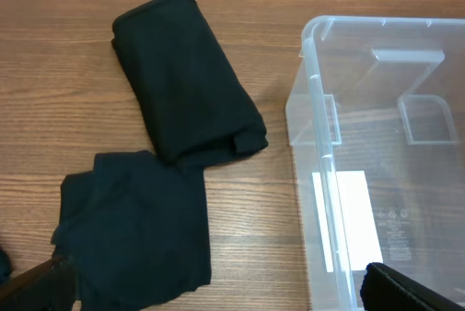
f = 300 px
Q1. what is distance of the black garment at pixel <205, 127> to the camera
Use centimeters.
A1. 33.9 cm

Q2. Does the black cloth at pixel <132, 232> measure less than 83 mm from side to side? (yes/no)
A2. no

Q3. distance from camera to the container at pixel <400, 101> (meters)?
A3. 0.430 m

